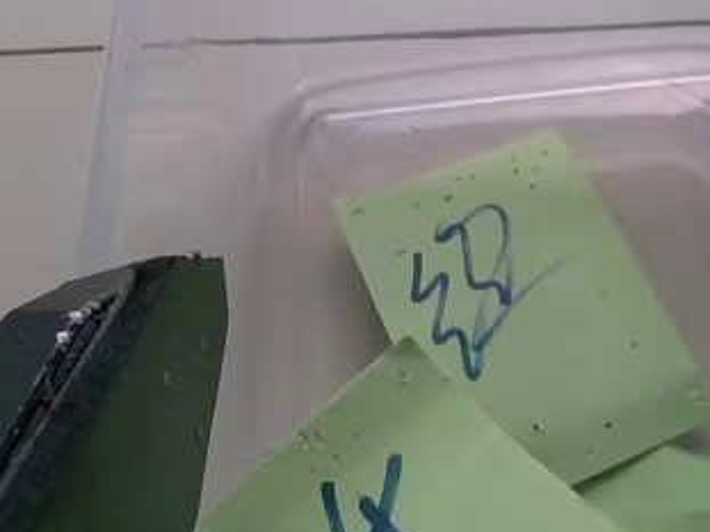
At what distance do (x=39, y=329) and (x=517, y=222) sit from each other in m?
0.112

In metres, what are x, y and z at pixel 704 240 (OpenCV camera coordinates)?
(0.064, -0.005, 0.161)

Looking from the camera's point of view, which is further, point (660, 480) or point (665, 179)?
point (665, 179)

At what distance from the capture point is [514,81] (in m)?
0.184

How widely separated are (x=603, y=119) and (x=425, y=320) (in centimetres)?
5.6

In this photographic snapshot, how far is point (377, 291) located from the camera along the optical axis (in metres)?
0.166

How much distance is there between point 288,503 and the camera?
0.143 m

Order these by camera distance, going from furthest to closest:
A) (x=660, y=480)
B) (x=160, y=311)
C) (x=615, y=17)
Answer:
(x=615, y=17)
(x=660, y=480)
(x=160, y=311)

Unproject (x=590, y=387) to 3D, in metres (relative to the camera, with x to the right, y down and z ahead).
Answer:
(0.040, 0.021, 0.154)

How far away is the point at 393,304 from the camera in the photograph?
16.5cm

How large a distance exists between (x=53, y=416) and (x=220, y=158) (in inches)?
5.13

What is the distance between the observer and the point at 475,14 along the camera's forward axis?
0.629 ft

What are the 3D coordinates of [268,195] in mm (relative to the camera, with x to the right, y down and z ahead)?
(-17, -15, 185)

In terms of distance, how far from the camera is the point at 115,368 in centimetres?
7.1

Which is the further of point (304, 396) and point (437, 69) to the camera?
point (437, 69)

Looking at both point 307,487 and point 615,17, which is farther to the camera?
point 615,17

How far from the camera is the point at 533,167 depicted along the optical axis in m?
0.175

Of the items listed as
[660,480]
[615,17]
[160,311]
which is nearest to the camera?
[160,311]

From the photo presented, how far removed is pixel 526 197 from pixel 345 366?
0.047 metres

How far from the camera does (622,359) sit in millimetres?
155

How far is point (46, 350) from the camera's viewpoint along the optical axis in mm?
71

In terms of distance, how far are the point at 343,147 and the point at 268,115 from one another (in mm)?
20

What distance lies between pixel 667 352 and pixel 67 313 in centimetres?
11.0
